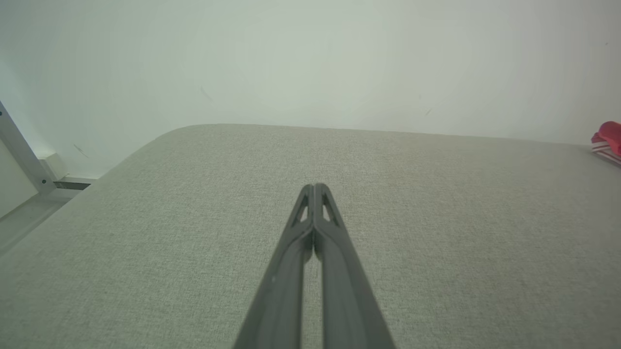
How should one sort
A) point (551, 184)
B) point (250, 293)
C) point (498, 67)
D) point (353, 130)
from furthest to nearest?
1. point (498, 67)
2. point (353, 130)
3. point (551, 184)
4. point (250, 293)

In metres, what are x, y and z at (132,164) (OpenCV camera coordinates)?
(-0.277, -0.031, 0.359)

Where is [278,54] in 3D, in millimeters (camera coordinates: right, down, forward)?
(-80, -320, 575)

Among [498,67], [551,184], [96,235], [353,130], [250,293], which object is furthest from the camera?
[498,67]

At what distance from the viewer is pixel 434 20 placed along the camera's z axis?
0.520 meters

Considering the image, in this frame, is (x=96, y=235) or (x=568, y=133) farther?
(x=568, y=133)

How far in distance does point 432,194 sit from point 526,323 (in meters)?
0.150

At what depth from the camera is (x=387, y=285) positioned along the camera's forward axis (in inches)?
7.77

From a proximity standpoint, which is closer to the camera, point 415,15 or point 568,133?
point 415,15

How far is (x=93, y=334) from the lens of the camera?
0.167m

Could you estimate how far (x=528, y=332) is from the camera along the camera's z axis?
0.170 m

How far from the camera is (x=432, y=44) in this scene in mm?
547

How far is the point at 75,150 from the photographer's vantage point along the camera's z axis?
2.439 feet

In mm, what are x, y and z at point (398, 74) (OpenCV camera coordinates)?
(219, -277, 586)

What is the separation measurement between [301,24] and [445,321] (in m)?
0.611

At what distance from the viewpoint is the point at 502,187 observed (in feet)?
0.997

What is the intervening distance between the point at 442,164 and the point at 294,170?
221 millimetres

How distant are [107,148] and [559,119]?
134.1cm

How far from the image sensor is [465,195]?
11.36 inches

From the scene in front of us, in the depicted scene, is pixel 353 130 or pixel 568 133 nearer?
pixel 353 130

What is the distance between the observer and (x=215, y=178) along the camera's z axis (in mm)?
315

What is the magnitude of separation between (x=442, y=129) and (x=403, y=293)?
1.958ft

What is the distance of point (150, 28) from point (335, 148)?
22.12 inches
